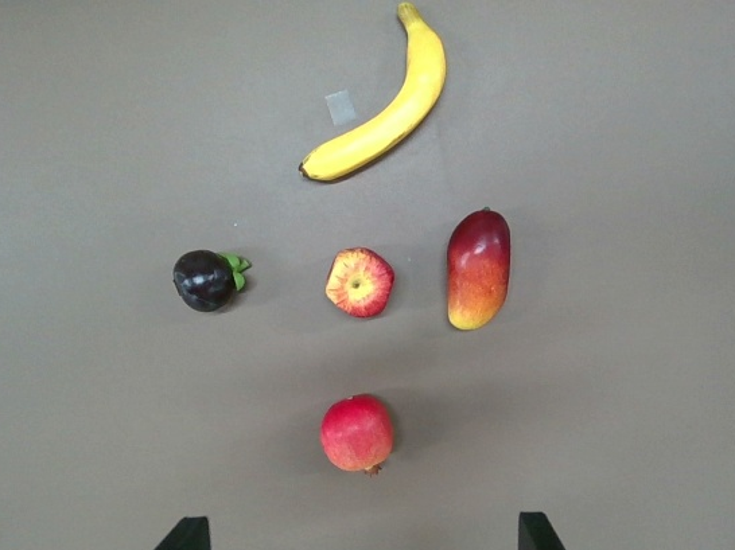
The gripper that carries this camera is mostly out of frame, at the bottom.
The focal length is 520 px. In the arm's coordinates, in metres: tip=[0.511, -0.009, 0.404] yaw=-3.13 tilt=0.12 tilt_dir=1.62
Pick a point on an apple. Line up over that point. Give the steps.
Apple: pixel (358, 283)
Going straight down, the gripper lands at: (389, 307)
Error right in the image ≈ -0.029 m
Error up in the image ≈ 0.034 m
Image right, in the arm's axes = (cos(yaw), sin(yaw)) = (cos(-3.13), sin(-3.13)) = (-1.000, -0.012)
Image up, in the arm's axes = (-sin(yaw), cos(yaw)) = (0.012, -1.000)
Move = error right × image right + error up × image up = -0.029 × (-1.000, -0.012) + 0.034 × (0.012, -1.000) = (0.029, -0.034) m
Goal = tip + move = (0.511, -0.009) + (0.029, -0.034) = (0.540, -0.043) m
Distance to move = √(0.029² + (-0.034)²) = 0.045 m
Already lined up (within 0.02 m)? 0.045 ≥ 0.02, so no
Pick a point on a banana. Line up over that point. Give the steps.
Banana: pixel (403, 119)
Going straight down, the gripper lands at: (389, 307)
Error right in the image ≈ 0.018 m
Error up in the image ≈ 0.189 m
Image right, in the arm's axes = (cos(yaw), sin(yaw)) = (cos(-3.13), sin(-3.13)) = (-1.000, -0.012)
Image up, in the arm's axes = (-sin(yaw), cos(yaw)) = (0.012, -1.000)
Move = error right × image right + error up × image up = 0.018 × (-1.000, -0.012) + 0.189 × (0.012, -1.000) = (-0.016, -0.189) m
Goal = tip + move = (0.511, -0.009) + (-0.016, -0.189) = (0.495, -0.198) m
Distance to move = √((-0.016)² + (-0.189)²) = 0.190 m
Already lined up (within 0.02 m)? 0.190 ≥ 0.02, so no
